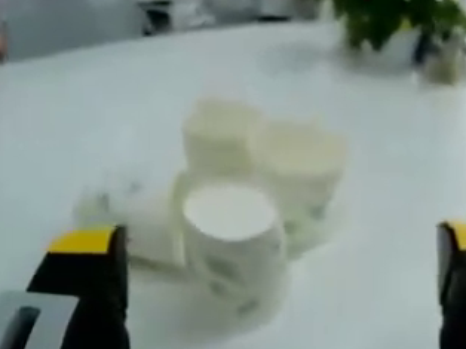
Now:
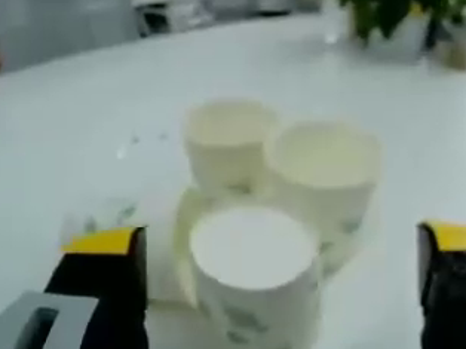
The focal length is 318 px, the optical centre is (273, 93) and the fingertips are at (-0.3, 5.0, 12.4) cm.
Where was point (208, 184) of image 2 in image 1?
[200, 169]
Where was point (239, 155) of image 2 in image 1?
[229, 145]
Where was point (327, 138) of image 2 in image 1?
[304, 136]
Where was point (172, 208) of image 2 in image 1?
[169, 187]
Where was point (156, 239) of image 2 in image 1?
[153, 213]
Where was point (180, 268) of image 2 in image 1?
[173, 237]
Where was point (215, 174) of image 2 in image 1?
[208, 161]
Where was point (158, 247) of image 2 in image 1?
[154, 218]
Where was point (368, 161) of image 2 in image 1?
[337, 157]
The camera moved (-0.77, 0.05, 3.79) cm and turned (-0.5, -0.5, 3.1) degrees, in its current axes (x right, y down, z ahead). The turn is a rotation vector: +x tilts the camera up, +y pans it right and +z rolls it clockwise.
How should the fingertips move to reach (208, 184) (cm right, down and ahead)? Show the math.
Match in image 1: (200, 169)
Lens distortion: small
Without the rotation = (200, 169) rotated by (0.5, 0.5, -3.1) degrees = (207, 170)
Parallax in y = 170 - 184 = -14 px
Pixels from centre = 170 - 93 = 77 px
Depth = (focal length * move down - pixels from centre * move ahead) / parallax = (318 * 0.05 - 77 * 3.79) / (-14) = (15.9 - 291.83) / (-14) = -275.93 / (-14) = 19.7 cm
Right of the camera ≈ -4.2 cm
Down from the camera ≈ 5.9 cm
From the fingertips = (right, down, depth) - fingertips = (-4.2, 5.9, 19.7) - (-0.3, 5.0, 12.4) = (-3.9, 0.9, 7.3) cm
Between the fingers? no
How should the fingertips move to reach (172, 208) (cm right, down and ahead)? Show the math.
Match in image 1: (169, 187)
Lens distortion: too large to triangulate
Depth ≈ 15.8 cm
Right of the camera ≈ -5.5 cm
Down from the camera ≈ 6.2 cm
From the fingertips = (right, down, depth) - fingertips = (-5.5, 6.2, 15.8) - (-0.3, 5.0, 12.4) = (-5.2, 1.2, 3.4) cm
Between the fingers? no
